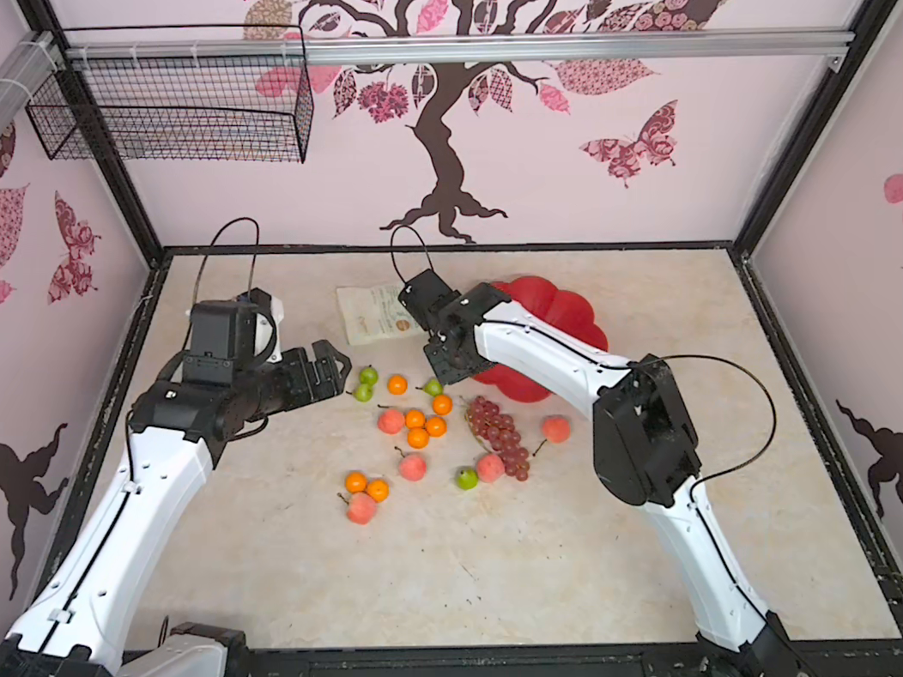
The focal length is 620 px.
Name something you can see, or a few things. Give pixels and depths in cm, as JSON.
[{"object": "pink fake peach", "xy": [412, 467], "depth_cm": 90.6}, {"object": "black wire basket", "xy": [84, 117], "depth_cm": 97.5}, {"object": "pink fake peach", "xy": [361, 509], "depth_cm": 86.7}]
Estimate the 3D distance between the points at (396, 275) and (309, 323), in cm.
35.1
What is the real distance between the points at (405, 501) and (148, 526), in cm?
49.8
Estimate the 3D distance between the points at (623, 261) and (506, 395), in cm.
43.2
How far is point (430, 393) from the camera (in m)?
1.02
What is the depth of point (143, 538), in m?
0.46
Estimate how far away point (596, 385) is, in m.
0.61
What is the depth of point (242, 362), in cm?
62.1
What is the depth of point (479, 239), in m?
1.25
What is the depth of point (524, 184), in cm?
118.6
